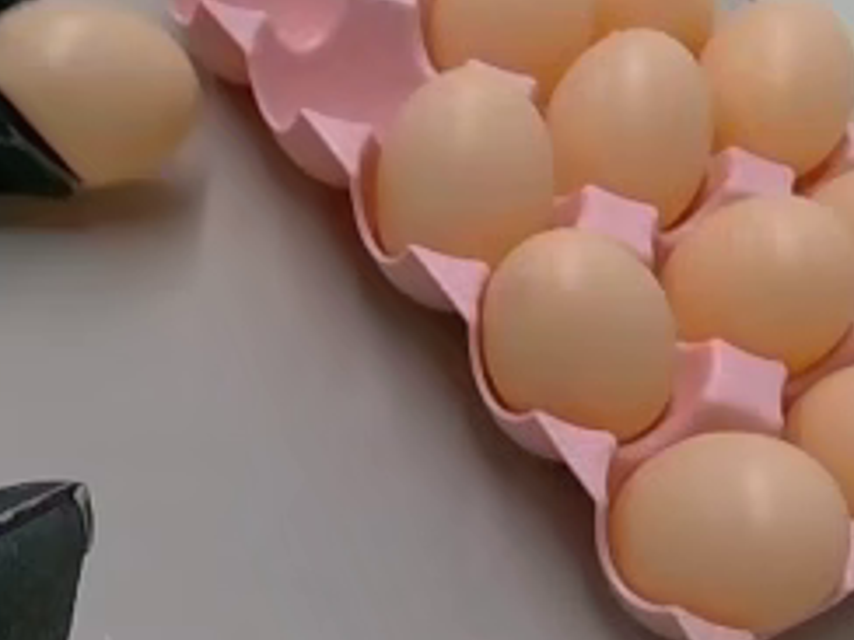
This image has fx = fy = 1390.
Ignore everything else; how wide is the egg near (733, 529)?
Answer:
4.2 cm
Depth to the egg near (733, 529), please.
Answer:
25.0 cm
